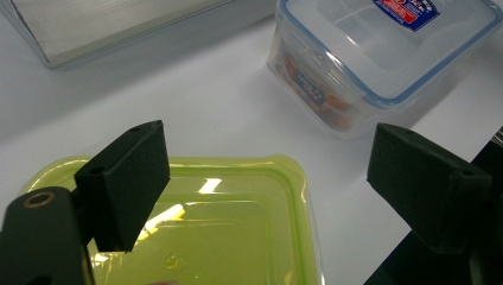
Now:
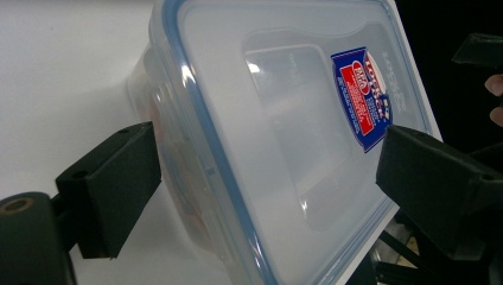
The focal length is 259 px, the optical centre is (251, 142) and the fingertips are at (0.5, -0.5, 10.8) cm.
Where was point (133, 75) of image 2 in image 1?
[270, 56]
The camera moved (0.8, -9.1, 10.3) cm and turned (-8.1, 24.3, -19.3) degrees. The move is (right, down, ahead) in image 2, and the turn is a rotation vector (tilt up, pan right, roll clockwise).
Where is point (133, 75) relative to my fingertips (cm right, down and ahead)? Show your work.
Same point in image 1: (270, 56)
Lens distortion: small
Corrected for the turn = (270, 56) rotated by (8.1, -24.3, 19.3) degrees = (194, 2)
Shift in y = 2 - 75 = -73 px
Pixels from centre = 2 - 142 = -140 px
Depth = (focal length * move down - pixels from centre * move ahead) / shift = (259 * (-9.1) - (-140) * 10.3) / (-73) = (-2356.9 - (-1442)) / (-73) = -914.9 / (-73) = 12.5 cm
Right of the camera = (x - centre x) * depth / focal length = (133 - 251) * 12.5 / 259 = -5.7 cm
Down from the camera = (y - centre y) * depth / focal length = (75 - 142) * 12.5 / 259 = -3.2 cm
Offset = (right, down, depth) - fingertips = (-5.7, -3.2, 12.5) - (0.5, -0.5, 10.8) = (-6.2, -2.7, 1.7) cm
Is that point where the fingertips would close? no
